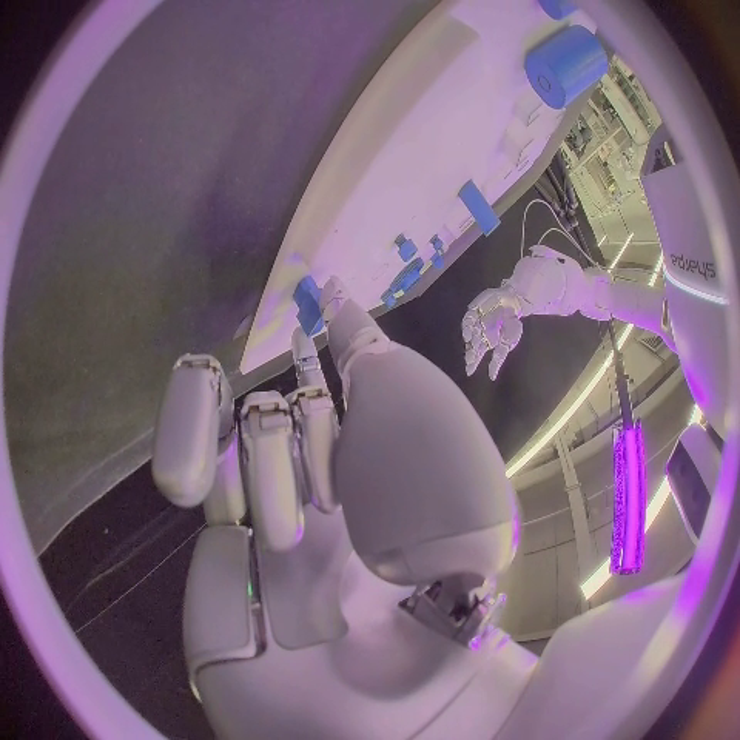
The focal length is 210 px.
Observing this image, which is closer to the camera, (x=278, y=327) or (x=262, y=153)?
(x=262, y=153)

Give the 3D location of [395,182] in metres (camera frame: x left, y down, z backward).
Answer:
(-0.015, -0.071, -0.082)

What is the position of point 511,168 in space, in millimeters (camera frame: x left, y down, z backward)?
(-185, -202, -173)

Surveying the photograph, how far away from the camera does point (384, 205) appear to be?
0.10 meters

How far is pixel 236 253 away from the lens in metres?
0.07

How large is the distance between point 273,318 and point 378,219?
0.291 ft

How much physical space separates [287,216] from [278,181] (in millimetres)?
19

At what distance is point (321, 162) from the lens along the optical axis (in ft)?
0.22

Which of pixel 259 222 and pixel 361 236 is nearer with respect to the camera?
pixel 259 222

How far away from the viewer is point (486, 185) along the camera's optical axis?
17.6cm

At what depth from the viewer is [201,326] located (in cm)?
8.8

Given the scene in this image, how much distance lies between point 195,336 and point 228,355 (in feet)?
0.15

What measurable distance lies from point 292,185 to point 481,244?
2.853 feet

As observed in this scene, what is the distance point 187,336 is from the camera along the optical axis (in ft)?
0.28

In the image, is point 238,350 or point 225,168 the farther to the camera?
point 238,350

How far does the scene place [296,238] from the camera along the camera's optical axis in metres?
0.09

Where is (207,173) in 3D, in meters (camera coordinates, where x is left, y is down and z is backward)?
(0.046, -0.046, -0.040)

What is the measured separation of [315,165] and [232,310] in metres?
0.07

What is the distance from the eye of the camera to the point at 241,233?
0.223ft

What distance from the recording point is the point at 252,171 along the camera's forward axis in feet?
0.17

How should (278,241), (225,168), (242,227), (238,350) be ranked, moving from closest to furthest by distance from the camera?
(225,168) < (242,227) < (278,241) < (238,350)

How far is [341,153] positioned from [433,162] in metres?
0.05

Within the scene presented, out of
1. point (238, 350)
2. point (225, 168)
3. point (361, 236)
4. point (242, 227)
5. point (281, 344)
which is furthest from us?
point (281, 344)
